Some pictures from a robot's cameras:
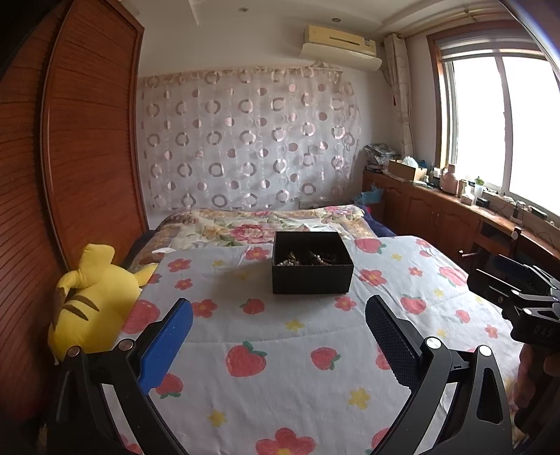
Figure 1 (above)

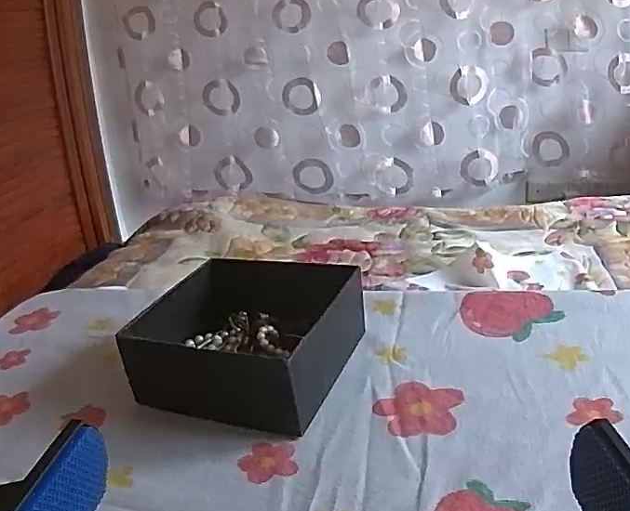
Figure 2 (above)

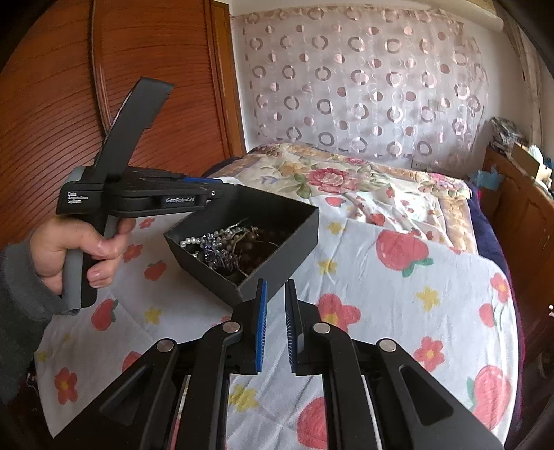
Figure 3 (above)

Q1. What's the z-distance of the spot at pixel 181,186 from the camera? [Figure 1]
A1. The camera's distance to the spot at pixel 181,186 comes out to 198.4 cm.

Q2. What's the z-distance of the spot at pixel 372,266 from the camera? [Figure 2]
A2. The scene depth at the spot at pixel 372,266 is 120.4 cm.

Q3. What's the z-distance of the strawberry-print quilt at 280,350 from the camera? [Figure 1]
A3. The range from the camera to the strawberry-print quilt at 280,350 is 24.2 cm.

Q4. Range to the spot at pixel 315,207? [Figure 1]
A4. The spot at pixel 315,207 has a depth from the camera of 231.6 cm.

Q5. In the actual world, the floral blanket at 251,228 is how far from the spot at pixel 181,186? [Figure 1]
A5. distance from the floral blanket at 251,228 to the spot at pixel 181,186 is roughly 118.2 cm

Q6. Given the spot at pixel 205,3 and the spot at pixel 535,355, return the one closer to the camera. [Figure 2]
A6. Between the spot at pixel 205,3 and the spot at pixel 535,355, the lens is nearest to the spot at pixel 535,355.

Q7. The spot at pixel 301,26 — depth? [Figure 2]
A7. The camera's distance to the spot at pixel 301,26 comes out to 204.8 cm.

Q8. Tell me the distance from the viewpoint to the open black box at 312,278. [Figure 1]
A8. Looking through the camera, the open black box at 312,278 is about 32.7 cm away.

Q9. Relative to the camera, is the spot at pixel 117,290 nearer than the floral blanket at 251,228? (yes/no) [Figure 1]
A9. Yes.

